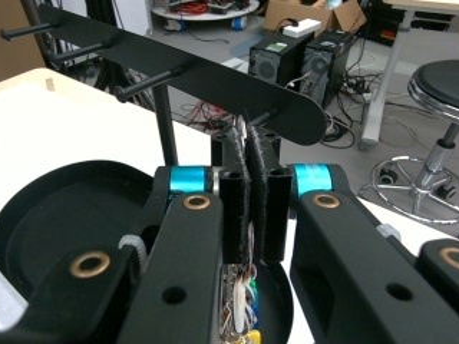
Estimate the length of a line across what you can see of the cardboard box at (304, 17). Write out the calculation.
True size ≈ 71.6 cm
Edge pixels: (266, 17), (365, 17)
Apparent size = 365 − 266 = 99 px
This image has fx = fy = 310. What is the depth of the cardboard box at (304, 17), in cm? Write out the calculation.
Distance = focal length × true size / apparent size = 310 × 71.6 / 99 = 224.2 cm
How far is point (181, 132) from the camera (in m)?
0.462
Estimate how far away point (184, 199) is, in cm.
7.8
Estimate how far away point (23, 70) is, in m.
1.675
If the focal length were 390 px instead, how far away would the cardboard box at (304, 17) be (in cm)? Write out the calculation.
Distance = focal length × true size / apparent size = 390 × 71.6 / 99 = 282.1 cm
